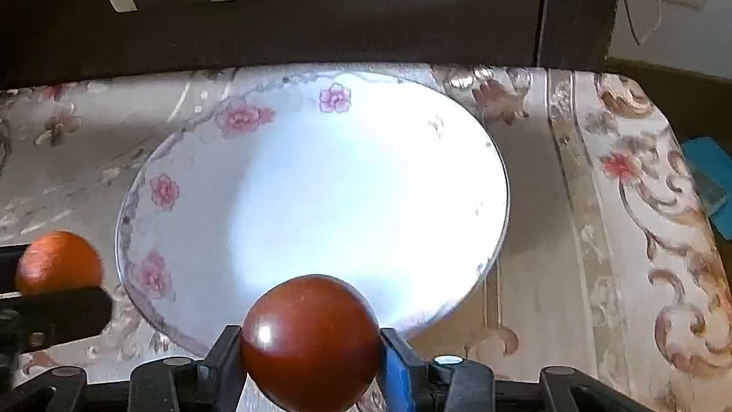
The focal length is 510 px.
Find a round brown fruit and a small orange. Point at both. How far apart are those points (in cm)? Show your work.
Round brown fruit: pixel (309, 333), depth: about 12.3 cm
Small orange: pixel (60, 259), depth: about 16.8 cm
Difference across the image: about 9.2 cm
Depth difference = 16.8 - 12.3 = 4.5 cm
Straight-line distance = sqrt(difference across the image^2 + depth difference^2) = sqrt(9.2^2 + 4.5^2) = 10.2 cm
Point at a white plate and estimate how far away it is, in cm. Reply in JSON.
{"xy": [347, 178], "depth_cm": 27.0}
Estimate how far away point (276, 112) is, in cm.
29.6
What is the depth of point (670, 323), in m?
0.185
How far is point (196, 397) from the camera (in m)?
0.094
